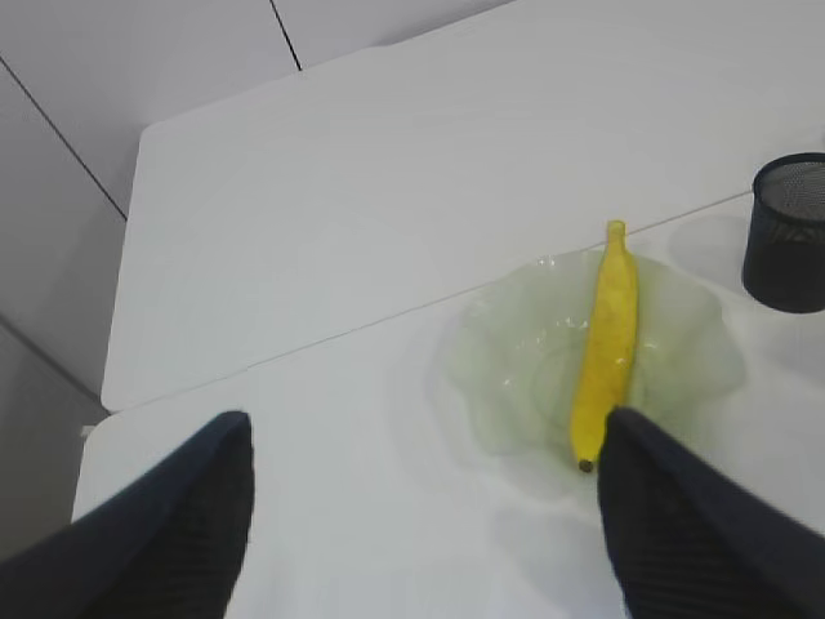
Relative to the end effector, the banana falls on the right.
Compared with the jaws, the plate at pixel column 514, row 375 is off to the right.
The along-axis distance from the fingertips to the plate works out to 388 mm.
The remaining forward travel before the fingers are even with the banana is 365 mm.
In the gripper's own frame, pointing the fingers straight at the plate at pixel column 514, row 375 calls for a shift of 84 mm right and 197 mm down.
